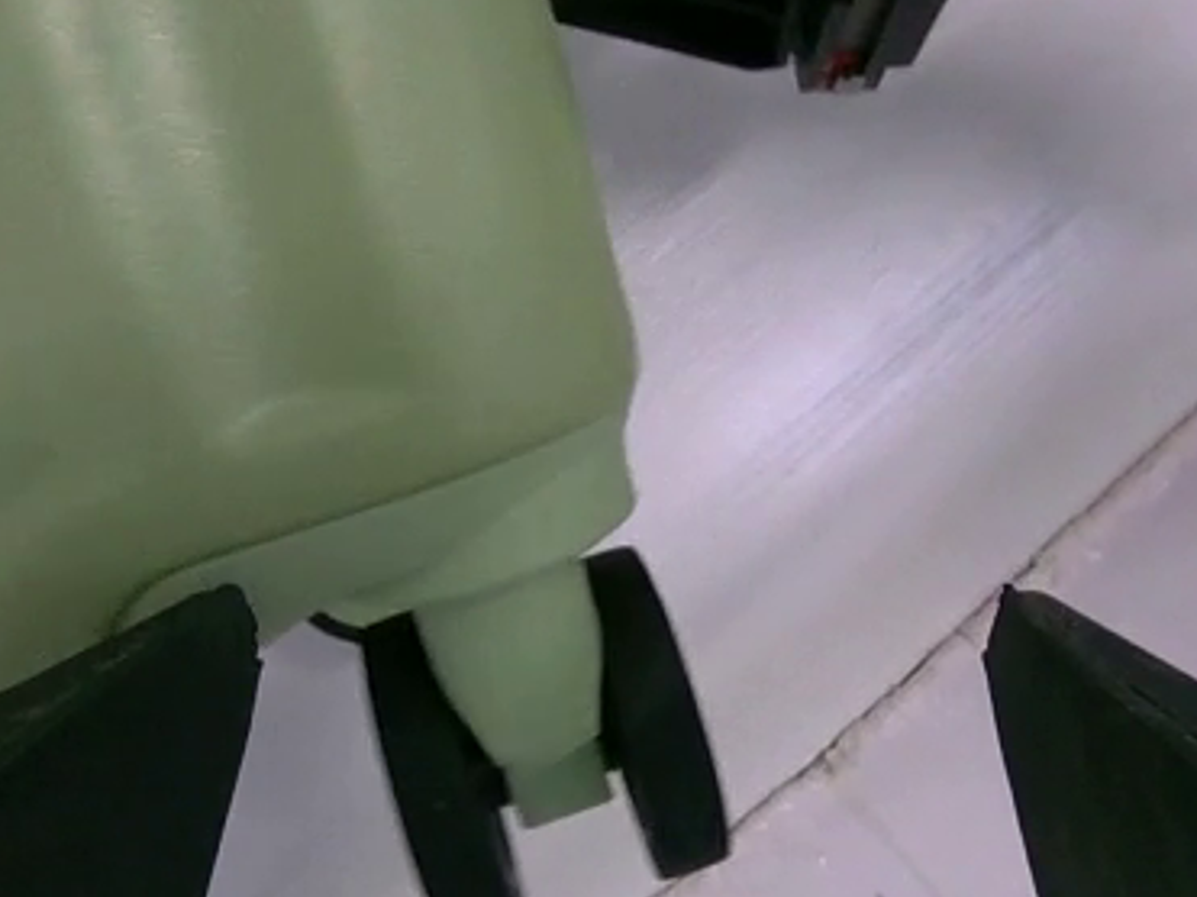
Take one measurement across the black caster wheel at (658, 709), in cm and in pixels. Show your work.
Actual size ≈ 1.3 cm
Edges: (603, 726), (693, 700)
Size in pixels = √((693 − 603)² + (726 − 700)²) = 94 px
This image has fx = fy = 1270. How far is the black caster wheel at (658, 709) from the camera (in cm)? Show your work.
Distance = focal length × actual size ÷ size in pixels = 1270 × 1.3 ÷ 94 = 17.6 cm
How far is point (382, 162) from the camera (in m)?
0.139
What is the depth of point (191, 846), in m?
0.129
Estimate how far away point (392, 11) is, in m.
0.138
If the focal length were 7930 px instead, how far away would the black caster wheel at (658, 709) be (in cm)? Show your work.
Distance = focal length × actual size ÷ size in pixels = 7930 × 1.3 ÷ 94 = 109.7 cm
